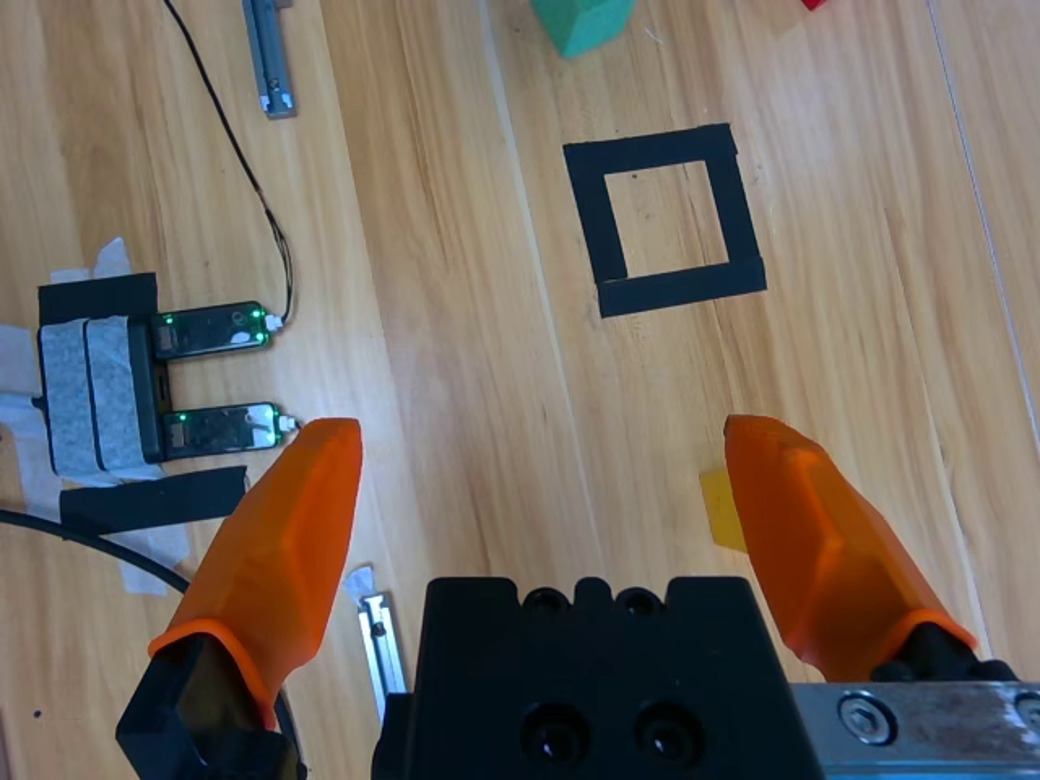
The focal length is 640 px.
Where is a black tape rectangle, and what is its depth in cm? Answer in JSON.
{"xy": [192, 496], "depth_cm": 32.2}
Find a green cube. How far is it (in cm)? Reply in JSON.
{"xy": [593, 28], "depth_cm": 34.6}
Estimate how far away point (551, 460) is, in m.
0.348
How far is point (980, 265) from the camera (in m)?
0.392
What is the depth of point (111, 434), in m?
0.299
